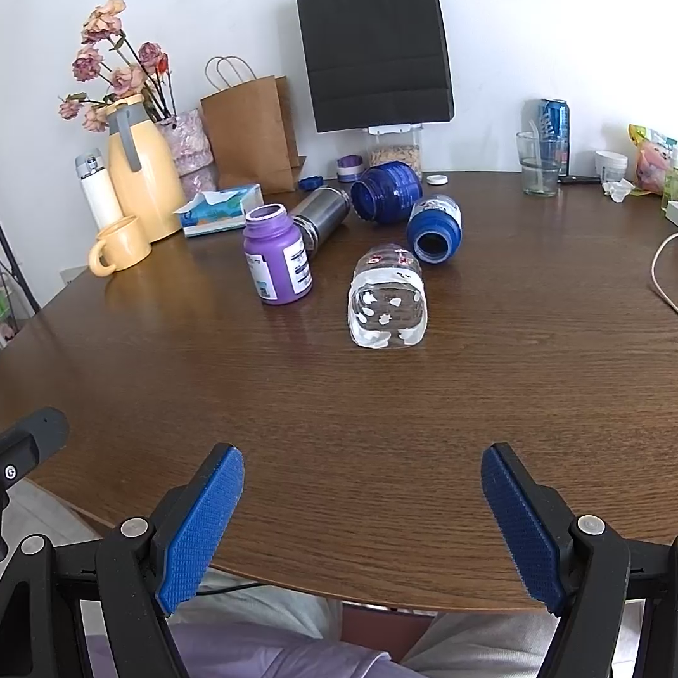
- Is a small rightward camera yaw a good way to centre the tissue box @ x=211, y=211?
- no
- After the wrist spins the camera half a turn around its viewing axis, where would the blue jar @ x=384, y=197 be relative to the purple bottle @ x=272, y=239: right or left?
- left
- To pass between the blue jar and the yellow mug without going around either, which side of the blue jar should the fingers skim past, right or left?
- left
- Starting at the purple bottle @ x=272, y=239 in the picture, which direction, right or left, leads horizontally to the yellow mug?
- left
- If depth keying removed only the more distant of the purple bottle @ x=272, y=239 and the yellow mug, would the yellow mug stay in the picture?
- no
